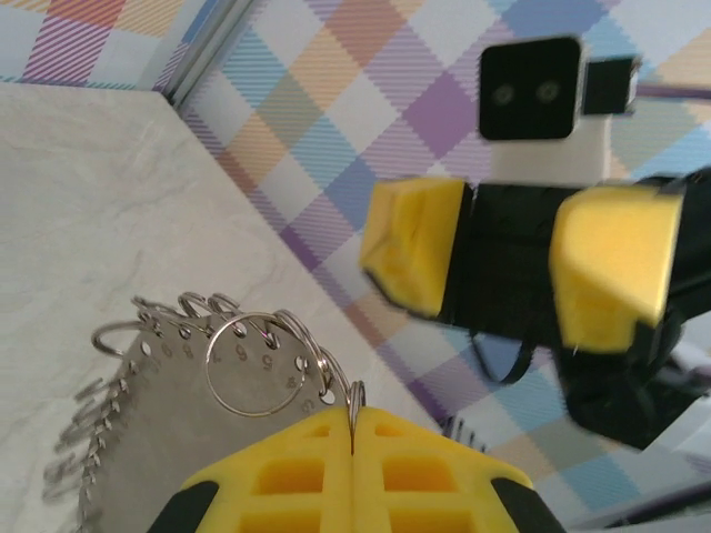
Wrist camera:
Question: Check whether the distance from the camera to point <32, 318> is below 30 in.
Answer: yes

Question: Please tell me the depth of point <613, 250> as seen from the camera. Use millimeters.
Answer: about 107 mm

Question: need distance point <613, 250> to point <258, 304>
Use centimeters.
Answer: about 49.6 cm

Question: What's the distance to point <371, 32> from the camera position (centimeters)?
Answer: about 62.3 cm

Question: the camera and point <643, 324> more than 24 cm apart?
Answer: no

